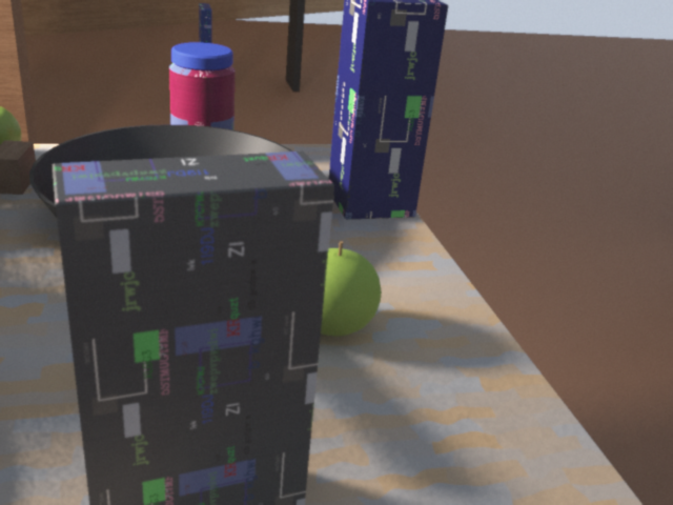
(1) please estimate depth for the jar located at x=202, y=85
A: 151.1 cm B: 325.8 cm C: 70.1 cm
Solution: C
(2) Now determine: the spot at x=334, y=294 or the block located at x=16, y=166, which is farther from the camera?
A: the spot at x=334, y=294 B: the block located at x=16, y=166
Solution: B
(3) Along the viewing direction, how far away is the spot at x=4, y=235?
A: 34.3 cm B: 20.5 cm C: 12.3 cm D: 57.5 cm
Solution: D
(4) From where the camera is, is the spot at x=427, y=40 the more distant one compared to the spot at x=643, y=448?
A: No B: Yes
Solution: A
